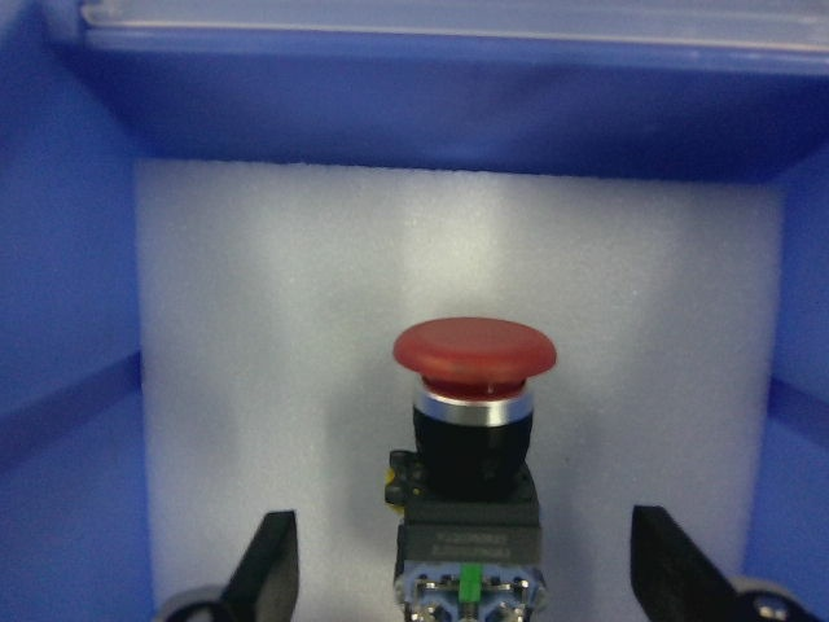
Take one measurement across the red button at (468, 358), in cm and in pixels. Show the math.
Physical span ≈ 4.0 cm
Edges: (395, 358), (555, 358)
Span in the image = 555 - 395 = 160 px
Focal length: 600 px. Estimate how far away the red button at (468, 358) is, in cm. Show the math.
Distance from the camera = focal length × physical span / span in the image = 600 × 4.0 / 160 = 15.0 cm
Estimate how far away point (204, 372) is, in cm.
17.1
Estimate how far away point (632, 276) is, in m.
0.165
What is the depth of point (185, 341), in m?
0.170
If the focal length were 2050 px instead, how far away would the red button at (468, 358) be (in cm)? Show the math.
Distance from the camera = focal length × physical span / span in the image = 2050 × 4.0 / 160 = 51.2 cm
